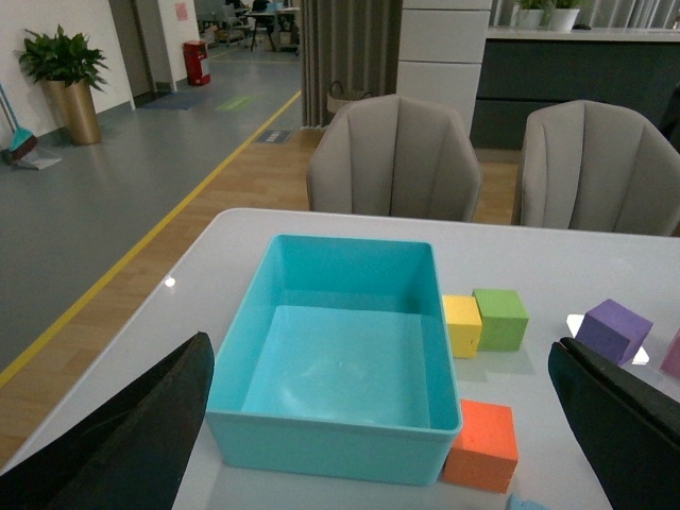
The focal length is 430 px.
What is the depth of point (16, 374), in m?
1.496
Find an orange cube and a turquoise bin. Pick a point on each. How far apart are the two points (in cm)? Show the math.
Orange cube: pixel (482, 459), depth ≈ 39.1 cm
Turquoise bin: pixel (334, 381), depth ≈ 53.4 cm
Offset across the image ≈ 14.3 cm
Depth offset = 53.4 - 39.1 = 14.3 cm
Distance = sqrt(offset across the image^2 + depth offset^2) = sqrt(14.3^2 + 14.3^2) = 20.2 cm
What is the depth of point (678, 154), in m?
0.943
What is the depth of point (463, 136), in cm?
97.9
